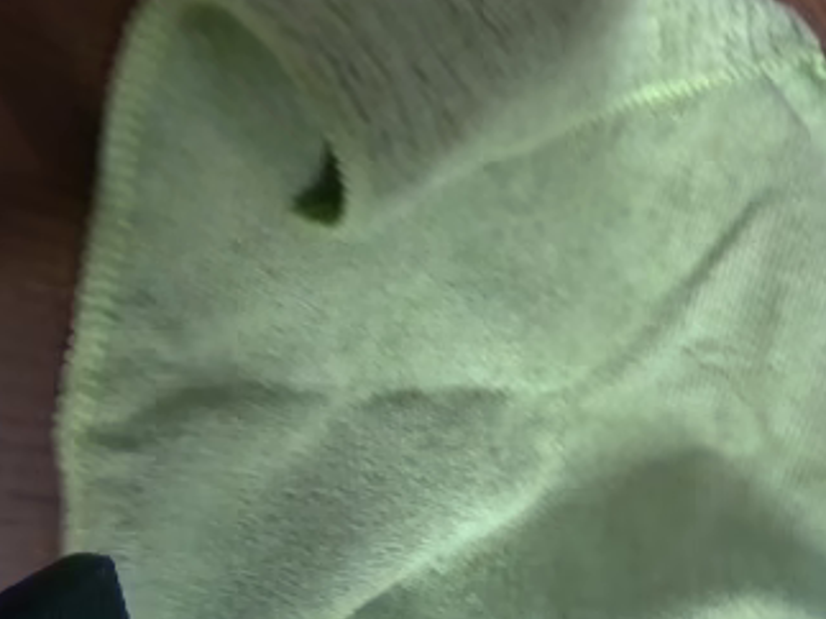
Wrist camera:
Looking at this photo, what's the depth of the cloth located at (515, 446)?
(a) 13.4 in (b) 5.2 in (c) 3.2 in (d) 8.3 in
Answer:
d
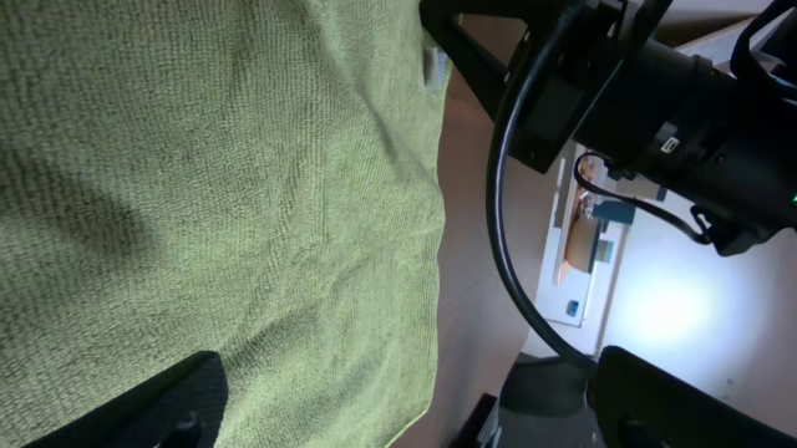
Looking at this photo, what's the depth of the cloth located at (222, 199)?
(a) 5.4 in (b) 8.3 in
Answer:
a
